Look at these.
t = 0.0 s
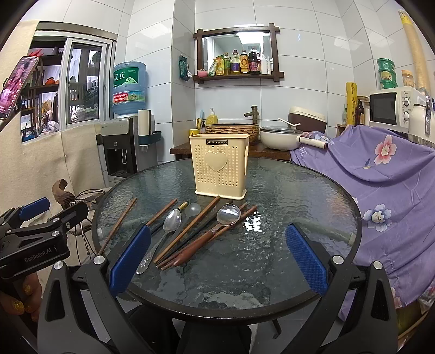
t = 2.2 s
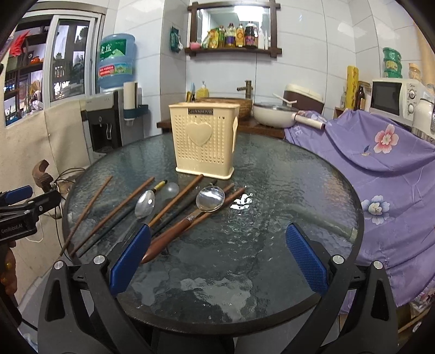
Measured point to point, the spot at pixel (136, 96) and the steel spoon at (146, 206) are 34.1 inches apart.
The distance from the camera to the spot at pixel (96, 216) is 9.4 inches.
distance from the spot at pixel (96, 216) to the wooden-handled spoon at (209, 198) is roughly 8.3 inches
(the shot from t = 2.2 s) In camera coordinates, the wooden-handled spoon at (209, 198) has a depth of 10.4 inches.
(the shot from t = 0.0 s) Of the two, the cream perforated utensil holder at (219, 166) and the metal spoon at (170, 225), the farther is the cream perforated utensil holder.
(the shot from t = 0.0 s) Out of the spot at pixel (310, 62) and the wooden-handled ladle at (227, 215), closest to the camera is the wooden-handled ladle at (227, 215).
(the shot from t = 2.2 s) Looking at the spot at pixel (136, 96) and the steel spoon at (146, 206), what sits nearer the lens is the steel spoon at (146, 206).
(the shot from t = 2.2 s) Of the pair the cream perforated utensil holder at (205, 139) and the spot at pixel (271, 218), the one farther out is the cream perforated utensil holder at (205, 139).
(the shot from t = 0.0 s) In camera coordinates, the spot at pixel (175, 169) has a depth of 26.3 inches.
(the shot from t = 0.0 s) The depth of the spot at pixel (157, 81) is 41.4 inches.
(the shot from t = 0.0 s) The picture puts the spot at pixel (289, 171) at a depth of 24.4 inches.
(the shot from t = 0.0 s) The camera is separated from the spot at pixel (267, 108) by 50.4 inches.
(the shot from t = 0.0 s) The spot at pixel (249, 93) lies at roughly 50.3 inches from the camera.
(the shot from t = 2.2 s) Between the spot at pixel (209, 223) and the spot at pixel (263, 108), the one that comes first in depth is the spot at pixel (209, 223).
